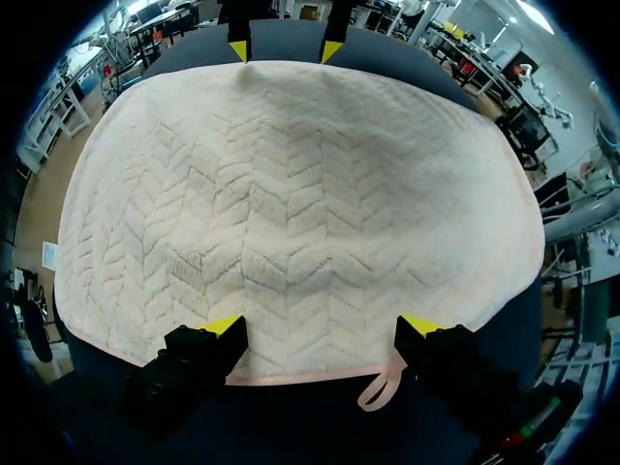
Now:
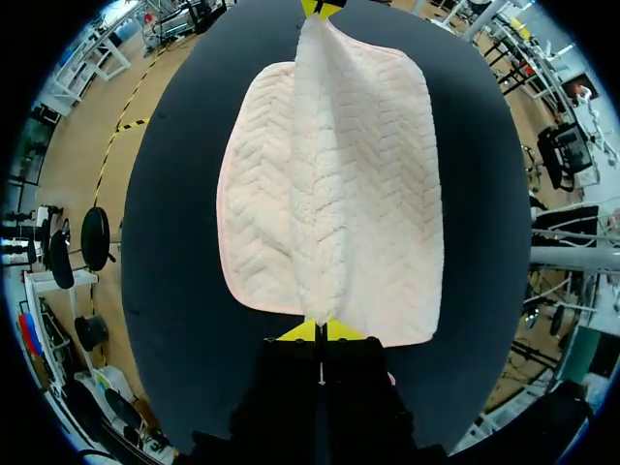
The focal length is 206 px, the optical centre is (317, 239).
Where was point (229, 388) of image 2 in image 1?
out of view
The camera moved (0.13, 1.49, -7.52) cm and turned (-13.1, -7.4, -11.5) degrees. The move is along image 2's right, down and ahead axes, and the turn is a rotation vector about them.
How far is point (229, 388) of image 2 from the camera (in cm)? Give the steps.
Match in image 1: out of view, so can't triangulate
Estimated depth ≈ 18.6 cm
